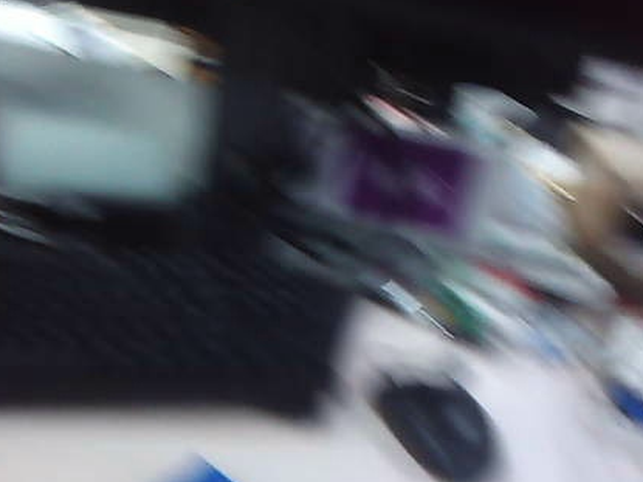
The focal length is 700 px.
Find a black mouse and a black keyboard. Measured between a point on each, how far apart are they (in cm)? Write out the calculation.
Black mouse: at (439, 423), depth ≈ 45.7 cm
Black keyboard: at (10, 323), depth ≈ 46.5 cm
Offset in the image plane ≈ 28.8 cm
Depth offset = 46.5 − 45.7 = 0.8 cm
Distance = √(offset in the image plane² + depth offset²) = √(28.8² + 0.8²) = 28.8 cm
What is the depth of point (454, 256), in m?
0.652
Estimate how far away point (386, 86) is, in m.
0.606
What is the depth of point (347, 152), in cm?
62.3
